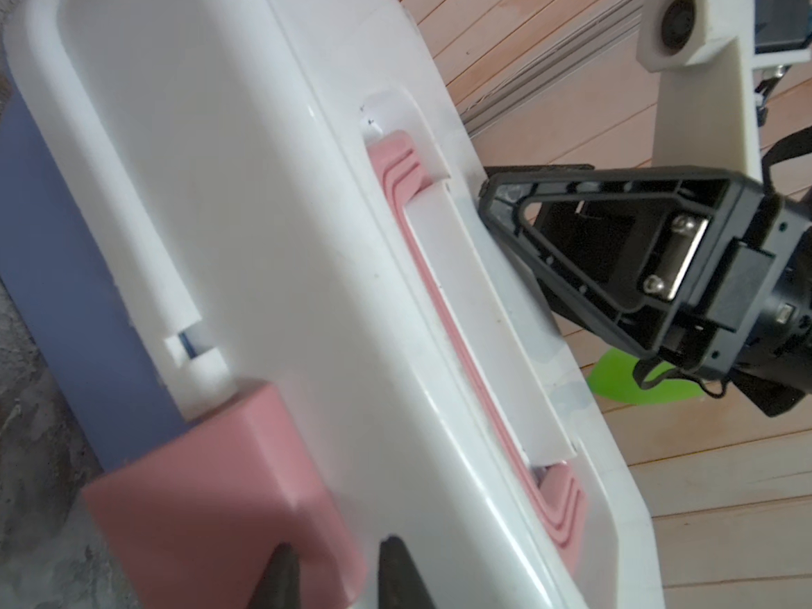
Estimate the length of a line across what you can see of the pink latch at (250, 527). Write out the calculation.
Real size ≈ 4.8 cm
Opposite edges: (134, 589), (326, 487)
Size in the image = √((326 - 134)² + (589 - 487)²) = 217 px
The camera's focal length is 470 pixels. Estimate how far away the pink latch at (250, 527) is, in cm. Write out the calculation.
Distance from the camera = focal length · real size / size in the image = 470 · 4.8 / 217 = 10.4 cm
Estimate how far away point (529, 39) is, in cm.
75.6
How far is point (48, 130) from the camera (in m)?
0.11
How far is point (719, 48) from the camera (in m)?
0.18
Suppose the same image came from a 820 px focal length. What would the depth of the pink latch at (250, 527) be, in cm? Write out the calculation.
Distance from the camera = focal length · real size / size in the image = 820 · 4.8 / 217 = 18.1 cm
